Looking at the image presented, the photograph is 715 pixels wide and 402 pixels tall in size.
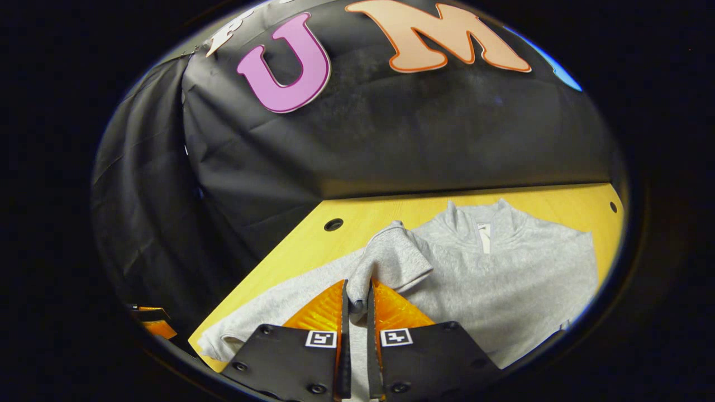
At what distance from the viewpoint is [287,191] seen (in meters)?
0.52

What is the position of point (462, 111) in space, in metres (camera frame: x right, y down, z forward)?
(0.207, -0.212, 0.263)

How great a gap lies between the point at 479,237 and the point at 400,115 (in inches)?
11.90

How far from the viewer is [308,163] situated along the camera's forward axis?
46.2cm

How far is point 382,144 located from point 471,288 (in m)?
0.35

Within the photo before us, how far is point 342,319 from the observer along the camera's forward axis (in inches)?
3.11

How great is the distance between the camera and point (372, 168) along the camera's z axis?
0.42 m

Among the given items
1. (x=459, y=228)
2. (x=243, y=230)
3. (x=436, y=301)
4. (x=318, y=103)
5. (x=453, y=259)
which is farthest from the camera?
(x=243, y=230)

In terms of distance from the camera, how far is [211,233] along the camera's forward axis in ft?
1.94

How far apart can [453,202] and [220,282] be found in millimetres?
967

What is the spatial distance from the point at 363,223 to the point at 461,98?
0.38 meters

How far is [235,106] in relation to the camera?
1.180ft

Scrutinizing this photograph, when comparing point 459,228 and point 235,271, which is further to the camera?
point 235,271

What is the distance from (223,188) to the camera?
51.2cm

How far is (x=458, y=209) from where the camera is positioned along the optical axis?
0.32m

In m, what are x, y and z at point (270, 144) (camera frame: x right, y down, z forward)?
(-0.240, -0.189, 0.421)

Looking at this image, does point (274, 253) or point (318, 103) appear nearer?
point (318, 103)
